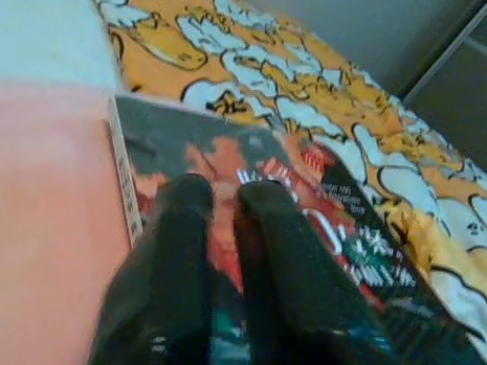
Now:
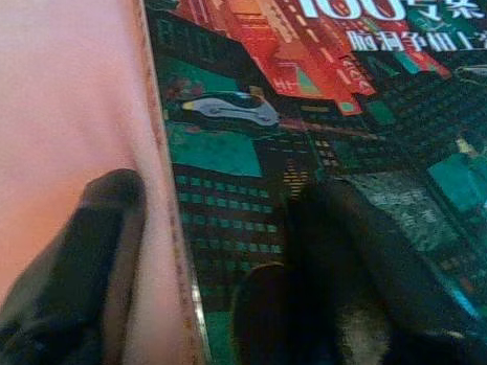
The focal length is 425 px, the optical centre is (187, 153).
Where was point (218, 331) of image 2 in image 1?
out of view
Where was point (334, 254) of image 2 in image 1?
on the gripper
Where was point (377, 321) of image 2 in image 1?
on the gripper
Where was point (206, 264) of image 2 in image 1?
out of view
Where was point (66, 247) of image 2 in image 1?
on the gripper
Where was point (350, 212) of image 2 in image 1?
on the gripper
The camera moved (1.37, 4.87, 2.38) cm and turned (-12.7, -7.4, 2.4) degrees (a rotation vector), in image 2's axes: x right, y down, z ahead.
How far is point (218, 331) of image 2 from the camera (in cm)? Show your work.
In image 1: out of view, so can't triangulate
Depth: about 8.2 cm
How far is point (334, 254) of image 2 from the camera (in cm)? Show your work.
In image 1: it moves with the camera, so can't triangulate
Depth: about 7.6 cm
